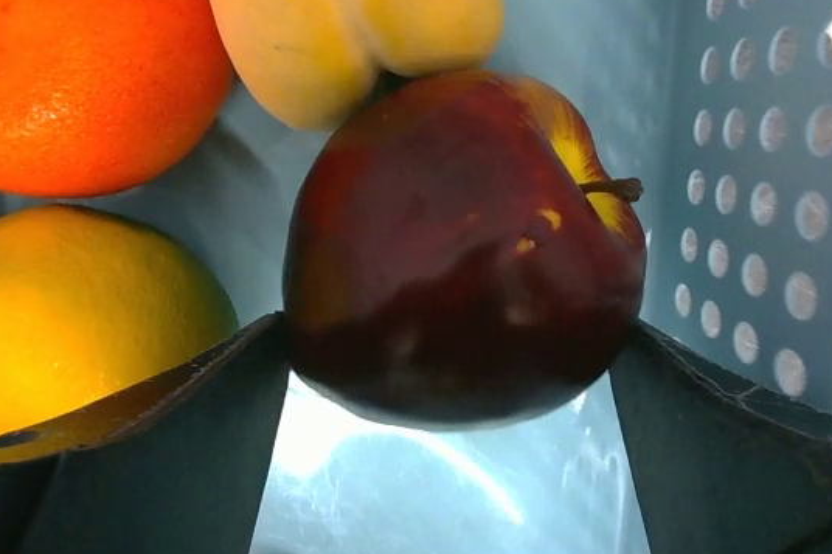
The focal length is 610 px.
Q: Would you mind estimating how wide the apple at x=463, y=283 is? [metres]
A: 0.071 meters
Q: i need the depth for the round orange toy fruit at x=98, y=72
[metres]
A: 0.122 meters
